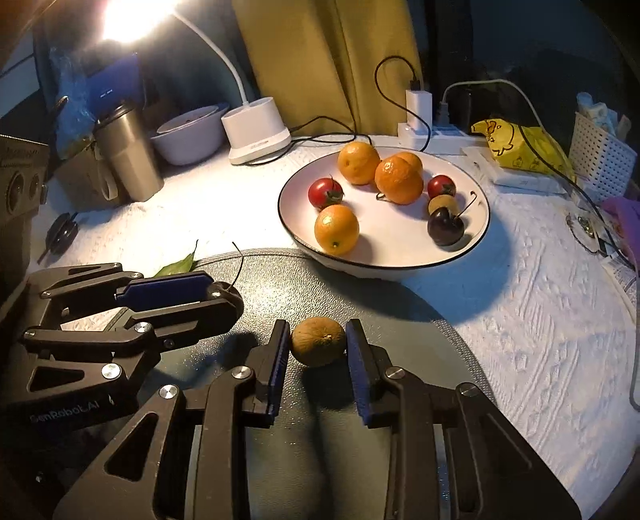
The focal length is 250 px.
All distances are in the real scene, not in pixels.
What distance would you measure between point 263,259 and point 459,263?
153 millimetres

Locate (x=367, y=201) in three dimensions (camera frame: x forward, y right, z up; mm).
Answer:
(220, 46, 55)

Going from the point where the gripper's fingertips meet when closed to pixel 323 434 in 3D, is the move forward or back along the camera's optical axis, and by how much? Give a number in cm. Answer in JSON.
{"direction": "back", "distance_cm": 2.7}

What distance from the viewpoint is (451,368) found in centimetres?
11.3

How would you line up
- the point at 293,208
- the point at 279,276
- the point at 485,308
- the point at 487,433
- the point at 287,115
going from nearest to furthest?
the point at 487,433
the point at 485,308
the point at 279,276
the point at 293,208
the point at 287,115

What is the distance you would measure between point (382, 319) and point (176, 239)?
22.0 cm

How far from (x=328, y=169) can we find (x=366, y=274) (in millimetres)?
145

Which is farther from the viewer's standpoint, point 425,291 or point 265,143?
point 265,143

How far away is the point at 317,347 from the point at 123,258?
26.6cm

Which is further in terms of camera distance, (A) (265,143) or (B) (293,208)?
(A) (265,143)

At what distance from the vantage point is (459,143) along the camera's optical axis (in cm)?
27.1

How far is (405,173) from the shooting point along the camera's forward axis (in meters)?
0.18

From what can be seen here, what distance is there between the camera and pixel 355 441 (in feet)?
0.32

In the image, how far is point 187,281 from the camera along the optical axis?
0.420ft

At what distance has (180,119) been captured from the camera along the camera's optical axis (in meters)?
0.37

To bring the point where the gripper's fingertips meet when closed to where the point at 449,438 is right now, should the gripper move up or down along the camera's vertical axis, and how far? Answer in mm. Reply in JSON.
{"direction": "down", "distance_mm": 18}

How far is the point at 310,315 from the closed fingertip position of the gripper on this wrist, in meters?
0.02

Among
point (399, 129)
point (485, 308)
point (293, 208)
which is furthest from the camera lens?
point (399, 129)

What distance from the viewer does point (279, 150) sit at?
0.35 metres

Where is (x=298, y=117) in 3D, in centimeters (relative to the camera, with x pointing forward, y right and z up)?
(36.9, -3.2, 24.4)

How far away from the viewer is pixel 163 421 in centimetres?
5.0

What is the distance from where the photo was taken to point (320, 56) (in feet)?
0.86

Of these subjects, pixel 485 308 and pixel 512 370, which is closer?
pixel 512 370

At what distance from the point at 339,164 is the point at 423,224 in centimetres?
10.3

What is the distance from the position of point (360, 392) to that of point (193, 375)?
113mm

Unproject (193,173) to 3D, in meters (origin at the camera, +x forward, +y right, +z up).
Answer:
(0.353, -0.204, 0.146)

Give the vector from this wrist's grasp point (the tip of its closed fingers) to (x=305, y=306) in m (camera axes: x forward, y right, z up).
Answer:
(0.029, -0.009, 0.007)
